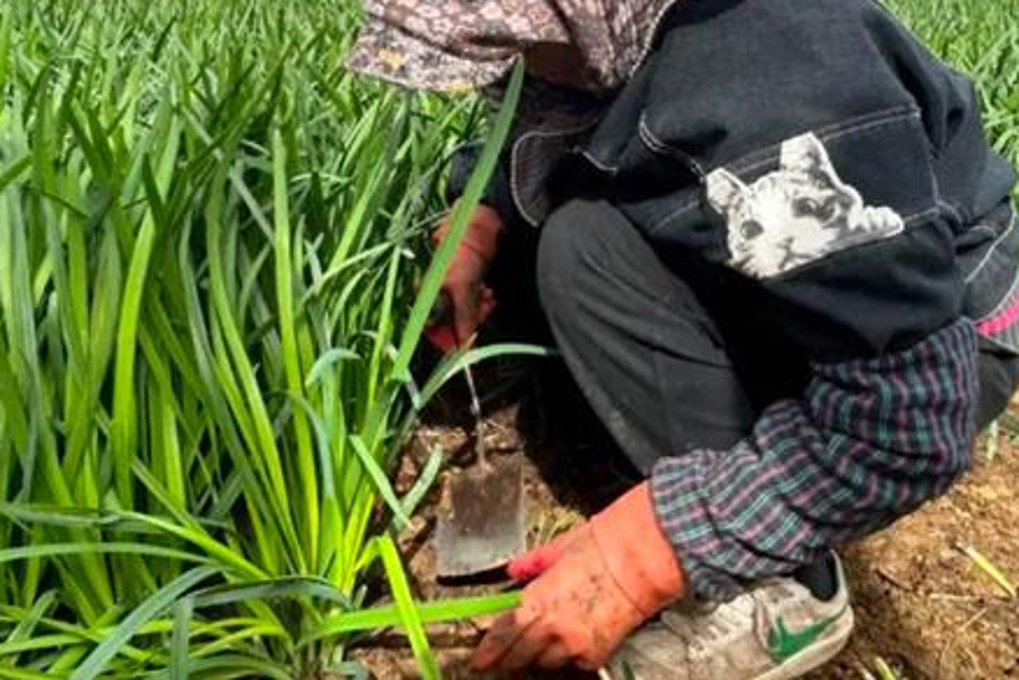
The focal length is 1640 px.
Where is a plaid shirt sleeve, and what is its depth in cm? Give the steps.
Pixel: (824, 464)
Opposite edges: (675, 553), (973, 376)
Size in pixels = √((973 - 675)² + (553 - 376)²) = 347 px
Physical size ≈ 32.0 cm
Depth = focal length · physical size / size in pixels = 1640 · 32.0 / 347 = 151.2 cm
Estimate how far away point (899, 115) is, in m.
1.482
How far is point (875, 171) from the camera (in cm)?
146.3
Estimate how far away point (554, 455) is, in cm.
198.1
